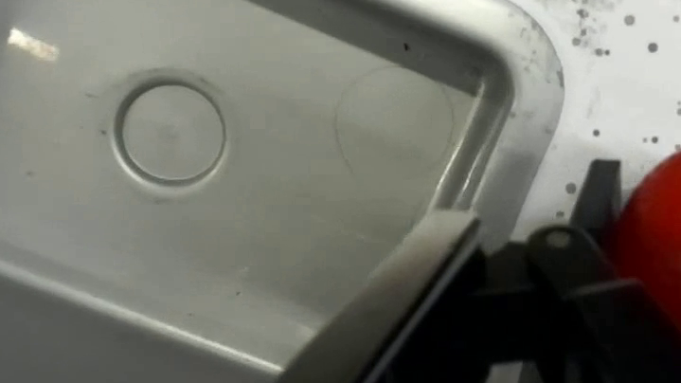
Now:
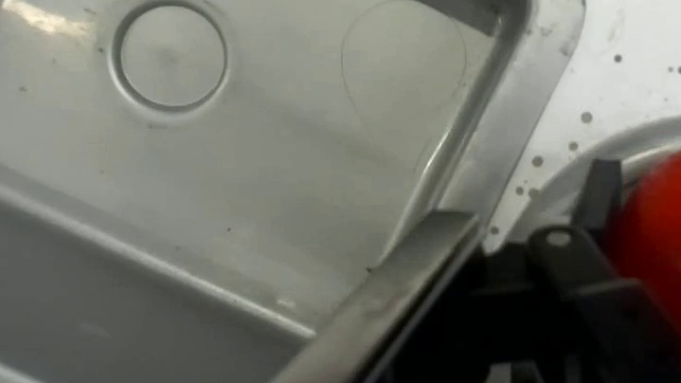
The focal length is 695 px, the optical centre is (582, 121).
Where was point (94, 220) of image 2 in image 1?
[107, 292]
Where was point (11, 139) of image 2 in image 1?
[22, 221]
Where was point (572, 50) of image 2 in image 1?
[554, 128]
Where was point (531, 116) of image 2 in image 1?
[520, 191]
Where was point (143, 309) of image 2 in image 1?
[163, 377]
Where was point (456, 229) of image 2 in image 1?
on the gripper
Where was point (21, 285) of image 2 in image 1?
[46, 365]
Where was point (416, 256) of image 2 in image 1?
on the gripper
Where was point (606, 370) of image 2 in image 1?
on the gripper
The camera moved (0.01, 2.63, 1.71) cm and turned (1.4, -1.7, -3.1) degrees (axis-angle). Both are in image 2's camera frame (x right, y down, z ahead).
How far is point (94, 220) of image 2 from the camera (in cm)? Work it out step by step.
In image 1: (107, 292)
Lens distortion: small
With the camera's turn undone = (107, 292) rotated by (-1.4, 1.7, 3.1) degrees = (125, 281)
Shift in y = 281 - 220 = 61 px
Pixels from centre = 281 - 121 = 160 px
Depth = (focal length * move down - pixels from centre * move ahead) / shift = (695 * 2.63 - 160 * 1.71) / 61 = (1827.85 - 273.6) / 61 = 1554.25 / 61 = 25.5 cm
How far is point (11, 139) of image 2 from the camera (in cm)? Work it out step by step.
In image 1: (22, 221)
Lens distortion: small
With the camera's turn undone = (22, 221) rotated by (-1.4, 1.7, 3.1) degrees = (49, 207)
Shift in y = 207 - 139 = 68 px
Pixels from centre = 207 - 121 = 86 px
Depth = (focal length * move down - pixels from centre * move ahead) / shift = (695 * 2.63 - 86 * 1.71) / 68 = (1827.85 - 147.06) / 68 = 1680.79 / 68 = 24.7 cm
